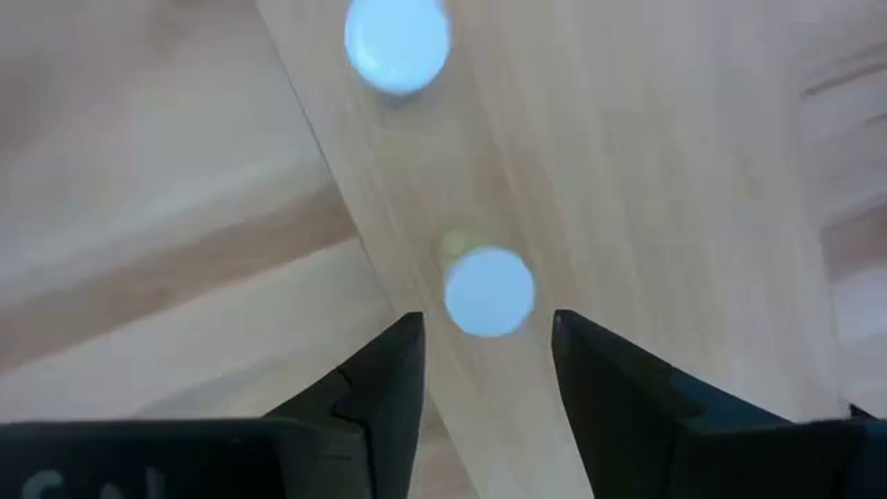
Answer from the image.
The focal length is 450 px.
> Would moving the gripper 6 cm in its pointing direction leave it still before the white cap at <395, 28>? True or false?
False
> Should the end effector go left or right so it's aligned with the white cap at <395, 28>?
That's left.
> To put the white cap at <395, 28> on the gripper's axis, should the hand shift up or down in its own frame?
You'd move up.
